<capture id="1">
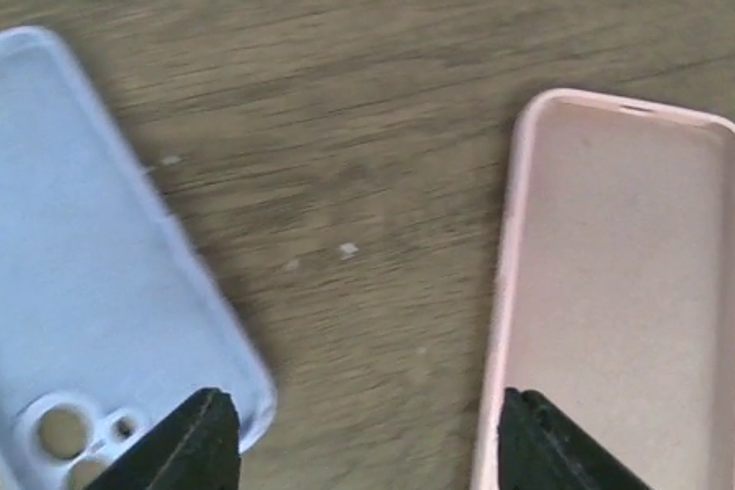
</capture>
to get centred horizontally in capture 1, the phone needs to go left.
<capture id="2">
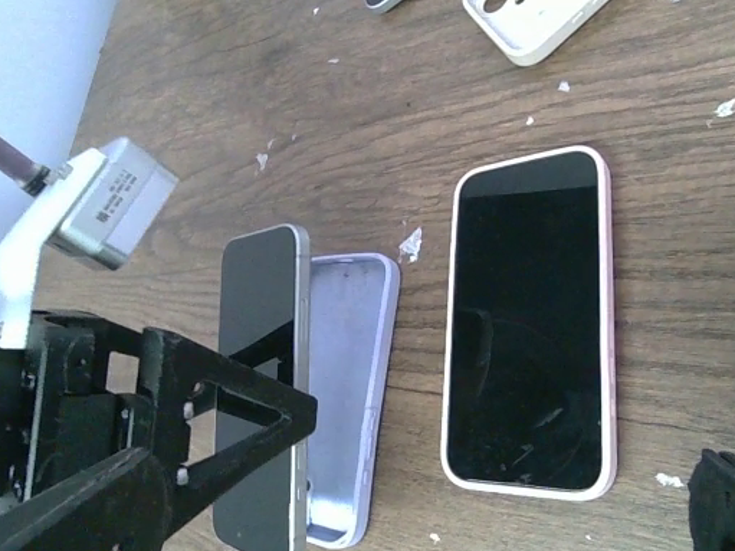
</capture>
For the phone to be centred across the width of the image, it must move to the left.
